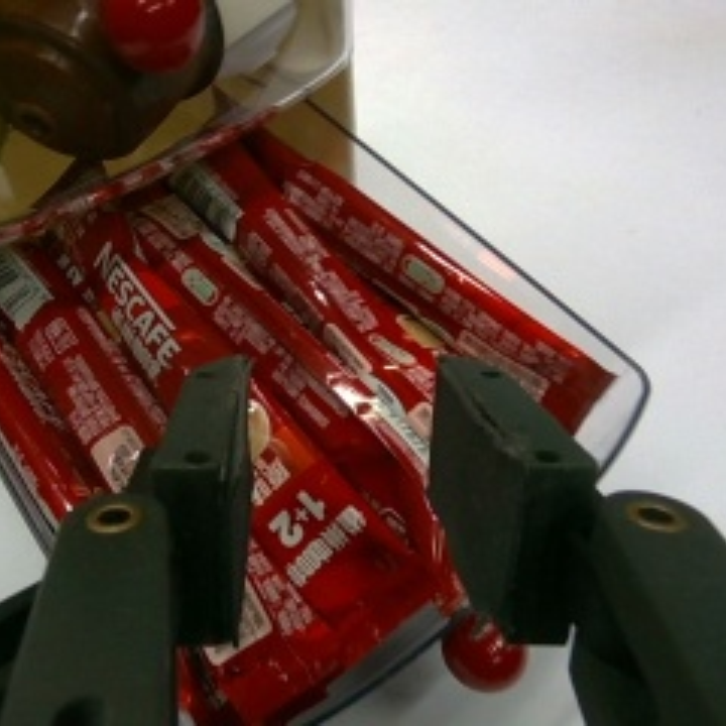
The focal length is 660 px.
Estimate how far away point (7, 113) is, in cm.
12.7
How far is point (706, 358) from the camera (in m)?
0.218
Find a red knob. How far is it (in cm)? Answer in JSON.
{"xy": [155, 28], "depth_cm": 10.7}
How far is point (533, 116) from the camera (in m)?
0.338
